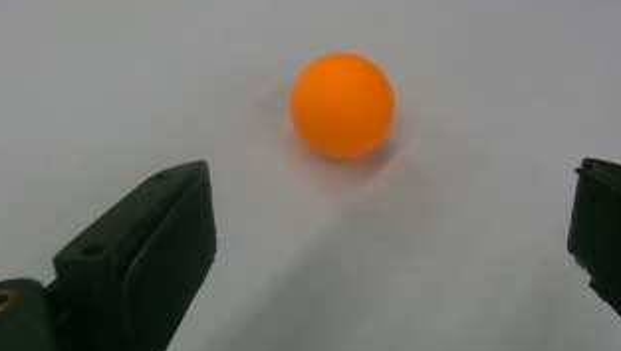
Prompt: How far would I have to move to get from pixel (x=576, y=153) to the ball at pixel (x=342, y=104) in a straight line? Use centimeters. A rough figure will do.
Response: about 11 centimeters

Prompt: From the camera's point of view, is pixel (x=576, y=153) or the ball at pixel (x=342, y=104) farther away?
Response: pixel (x=576, y=153)

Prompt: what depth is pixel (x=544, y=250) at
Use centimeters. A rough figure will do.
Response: about 16 centimeters

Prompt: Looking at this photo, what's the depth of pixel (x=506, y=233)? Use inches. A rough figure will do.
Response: about 6 inches

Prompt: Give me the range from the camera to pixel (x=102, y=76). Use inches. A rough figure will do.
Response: about 8 inches

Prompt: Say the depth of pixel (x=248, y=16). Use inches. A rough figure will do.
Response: about 9 inches

